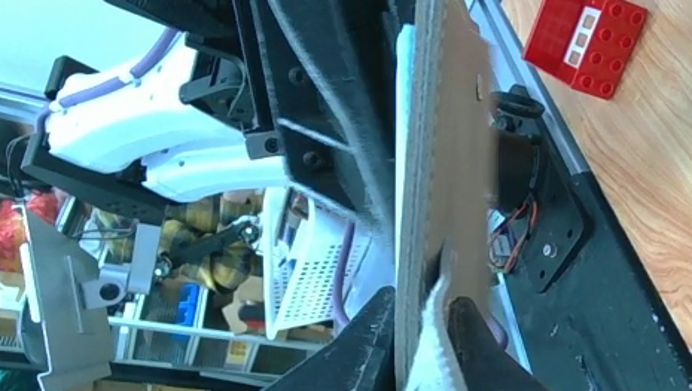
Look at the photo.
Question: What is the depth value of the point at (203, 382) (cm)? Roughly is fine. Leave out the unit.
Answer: 466

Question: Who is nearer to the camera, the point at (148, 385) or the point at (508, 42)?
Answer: point at (508, 42)

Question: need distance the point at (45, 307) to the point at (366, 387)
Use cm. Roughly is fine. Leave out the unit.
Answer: 72

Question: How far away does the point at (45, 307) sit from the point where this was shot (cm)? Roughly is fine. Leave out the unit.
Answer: 72

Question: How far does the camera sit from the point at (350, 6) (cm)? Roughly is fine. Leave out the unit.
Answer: 20

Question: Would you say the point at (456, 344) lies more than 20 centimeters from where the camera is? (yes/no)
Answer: no

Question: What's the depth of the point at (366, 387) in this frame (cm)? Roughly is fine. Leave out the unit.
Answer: 9

